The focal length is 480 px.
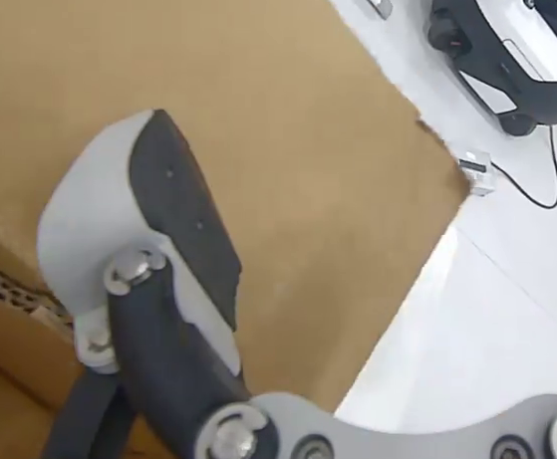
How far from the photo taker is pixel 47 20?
13.0 cm

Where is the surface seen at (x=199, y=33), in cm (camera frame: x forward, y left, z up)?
(14.4, 2.4, 5.8)

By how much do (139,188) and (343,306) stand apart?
8.6cm

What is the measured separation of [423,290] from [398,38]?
121.2cm

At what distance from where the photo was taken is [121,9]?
136 mm

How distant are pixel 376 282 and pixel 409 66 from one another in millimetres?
1409

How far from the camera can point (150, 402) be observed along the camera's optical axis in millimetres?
77

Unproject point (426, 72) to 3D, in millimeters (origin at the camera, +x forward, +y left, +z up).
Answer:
(1466, -474, 509)

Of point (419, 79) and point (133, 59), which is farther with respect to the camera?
point (419, 79)

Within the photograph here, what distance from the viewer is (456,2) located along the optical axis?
1.40 m

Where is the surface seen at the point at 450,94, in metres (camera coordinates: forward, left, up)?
(1.513, -0.573, 0.450)

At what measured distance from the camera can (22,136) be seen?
0.426 feet

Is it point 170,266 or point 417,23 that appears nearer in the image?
point 170,266

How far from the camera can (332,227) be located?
161 mm

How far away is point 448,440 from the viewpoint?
62 mm

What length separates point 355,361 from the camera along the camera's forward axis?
0.544ft

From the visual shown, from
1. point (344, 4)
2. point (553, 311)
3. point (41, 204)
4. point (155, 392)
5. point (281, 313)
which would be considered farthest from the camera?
point (553, 311)

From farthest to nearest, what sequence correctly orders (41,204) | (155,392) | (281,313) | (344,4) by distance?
1. (344,4)
2. (281,313)
3. (41,204)
4. (155,392)

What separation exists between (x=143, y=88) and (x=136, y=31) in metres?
0.02

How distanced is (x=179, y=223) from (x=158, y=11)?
0.07m

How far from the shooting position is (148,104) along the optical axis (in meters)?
0.14

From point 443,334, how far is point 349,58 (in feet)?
3.94

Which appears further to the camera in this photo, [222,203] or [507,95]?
[507,95]
